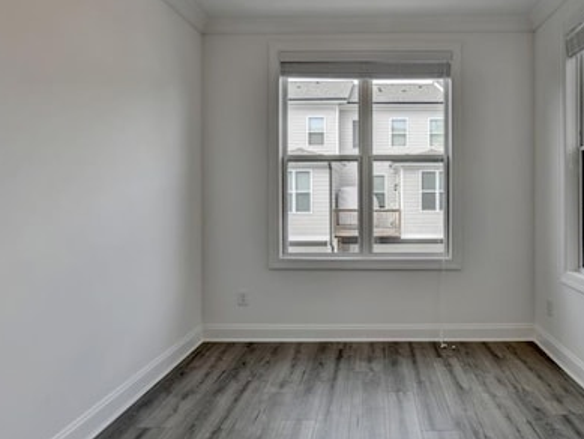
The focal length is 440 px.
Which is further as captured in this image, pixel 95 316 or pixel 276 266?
pixel 276 266

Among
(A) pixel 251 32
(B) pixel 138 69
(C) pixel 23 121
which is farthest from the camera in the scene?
(A) pixel 251 32

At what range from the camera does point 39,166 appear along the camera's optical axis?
2041 mm

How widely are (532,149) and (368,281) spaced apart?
1775 millimetres

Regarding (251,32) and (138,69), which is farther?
(251,32)

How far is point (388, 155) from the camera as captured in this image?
144 inches

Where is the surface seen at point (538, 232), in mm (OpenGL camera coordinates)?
(2035, -108, -3358)

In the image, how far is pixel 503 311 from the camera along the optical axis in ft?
11.5

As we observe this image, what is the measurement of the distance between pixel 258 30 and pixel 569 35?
240 centimetres

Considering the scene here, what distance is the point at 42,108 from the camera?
6.71 feet

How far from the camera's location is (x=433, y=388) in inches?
109

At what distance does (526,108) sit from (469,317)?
5.97 ft

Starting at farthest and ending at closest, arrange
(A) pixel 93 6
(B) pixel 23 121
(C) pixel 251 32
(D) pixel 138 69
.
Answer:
(C) pixel 251 32
(D) pixel 138 69
(A) pixel 93 6
(B) pixel 23 121

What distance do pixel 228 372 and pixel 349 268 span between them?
1212mm

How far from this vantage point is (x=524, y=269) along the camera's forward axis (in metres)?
3.47

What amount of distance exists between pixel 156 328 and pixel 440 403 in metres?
1.90

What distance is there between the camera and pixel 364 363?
3.24 metres

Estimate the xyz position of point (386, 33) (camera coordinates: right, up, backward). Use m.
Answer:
(0.80, 1.56, -3.48)

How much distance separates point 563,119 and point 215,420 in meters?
2.96

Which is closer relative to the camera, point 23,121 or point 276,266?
point 23,121

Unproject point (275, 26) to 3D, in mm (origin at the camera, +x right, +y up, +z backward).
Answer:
(-127, 1627, -3594)

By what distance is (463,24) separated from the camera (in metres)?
3.34

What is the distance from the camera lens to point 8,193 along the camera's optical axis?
1894 mm
